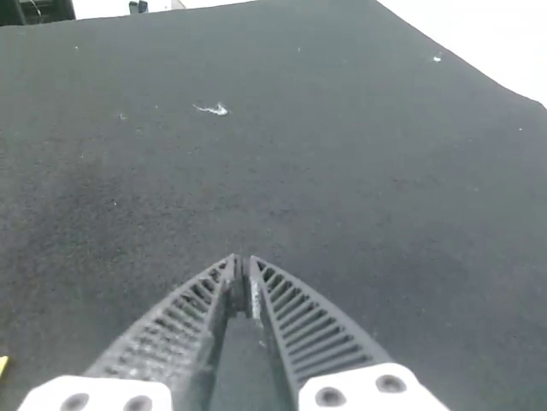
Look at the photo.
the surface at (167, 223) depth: 22 centimeters
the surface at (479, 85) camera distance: 34 centimeters
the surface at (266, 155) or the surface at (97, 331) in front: The surface at (97, 331)
